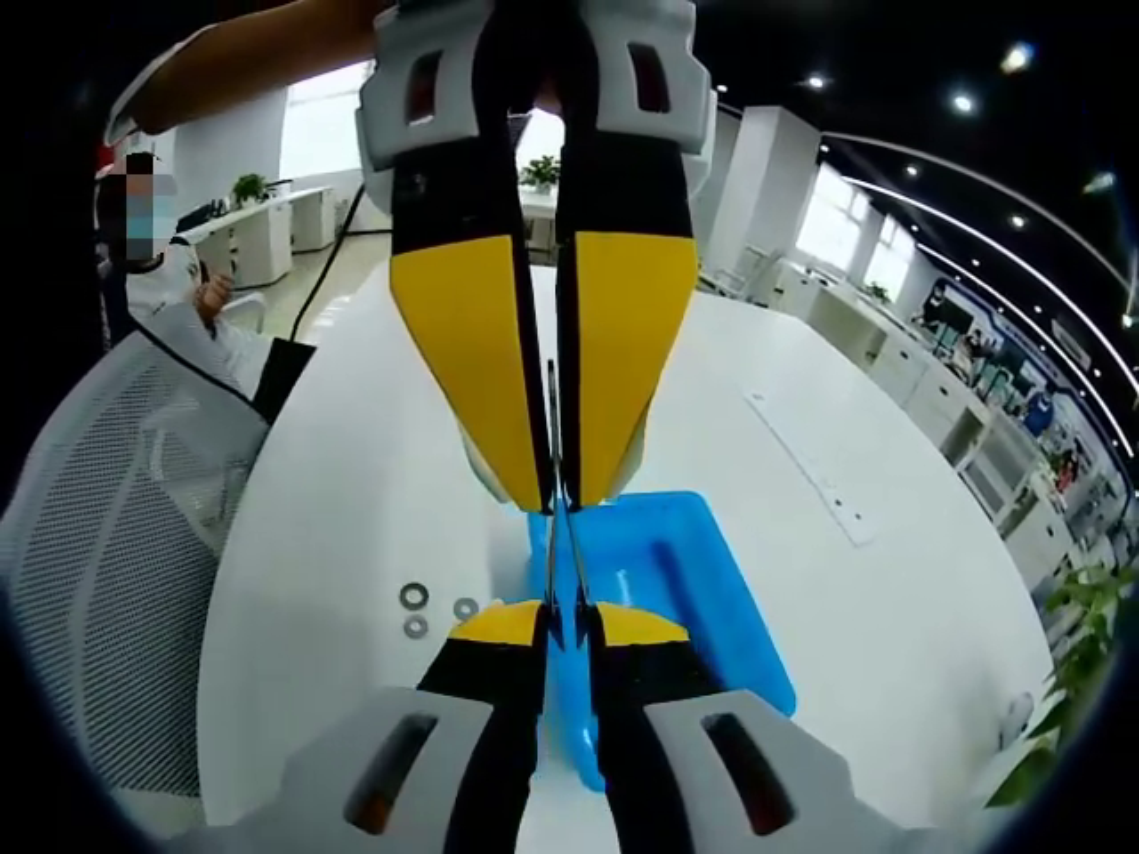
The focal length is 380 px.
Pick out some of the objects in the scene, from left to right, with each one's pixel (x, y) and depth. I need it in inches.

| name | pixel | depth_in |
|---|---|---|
| metal washer | [413, 596] | 8.1 |
| metal washer | [415, 627] | 7.5 |
| metal washer | [465, 609] | 8.2 |
| green potted plant | [543, 173] | 104.4 |
| blue plastic tray | [666, 554] | 10.4 |
| white plastic strip | [851, 518] | 13.3 |

